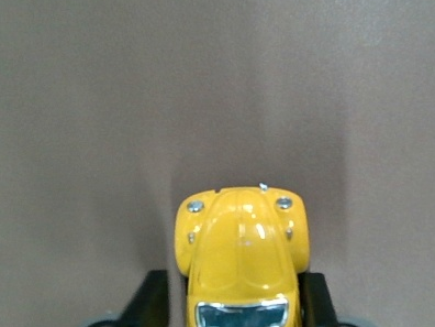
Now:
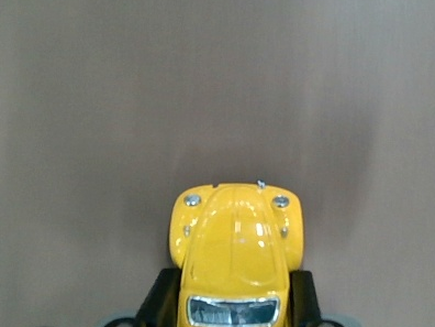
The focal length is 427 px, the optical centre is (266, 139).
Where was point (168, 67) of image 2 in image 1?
[171, 40]
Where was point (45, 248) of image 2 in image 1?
[81, 240]
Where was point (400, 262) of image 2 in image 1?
[434, 193]
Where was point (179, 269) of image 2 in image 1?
moved
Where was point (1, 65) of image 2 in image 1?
[8, 67]
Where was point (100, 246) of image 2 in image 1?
[134, 228]
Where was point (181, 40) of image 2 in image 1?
[180, 11]
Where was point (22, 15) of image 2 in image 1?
[20, 15]
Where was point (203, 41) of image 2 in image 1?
[201, 8]
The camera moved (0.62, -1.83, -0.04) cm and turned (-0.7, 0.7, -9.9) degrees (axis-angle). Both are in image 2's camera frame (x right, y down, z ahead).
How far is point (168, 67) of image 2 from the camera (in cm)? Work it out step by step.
In image 1: (171, 40)
Lens distortion: small
Corrected for the turn = (171, 40) rotated by (0.7, -0.7, 9.9) degrees = (184, 19)
Disparity in y = 19 - 67 = -48 px
Pixels from centre = 19 - 139 = -120 px
Depth = (focal length * move down - pixels from centre * move ahead) / disparity = (427 * (-1.83) - (-120) * (-0.04)) / (-48) = (-781.41 - 4.8) / (-48) = -786.21 / (-48) = 16.4 cm
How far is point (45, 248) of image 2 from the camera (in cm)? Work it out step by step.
In image 1: (81, 240)
Lens distortion: small
Corrected for the turn = (81, 240) rotated by (0.7, -0.7, 9.9) degrees = (61, 201)
Disparity in y = 201 - 248 = -47 px
Pixels from centre = 201 - 139 = 62 px
Depth = (focal length * move down - pixels from centre * move ahead) / disparity = (427 * (-1.83) - 62 * (-0.04)) / (-47) = (-781.41 - (-2.48)) / (-47) = -778.93 / (-47) = 16.6 cm
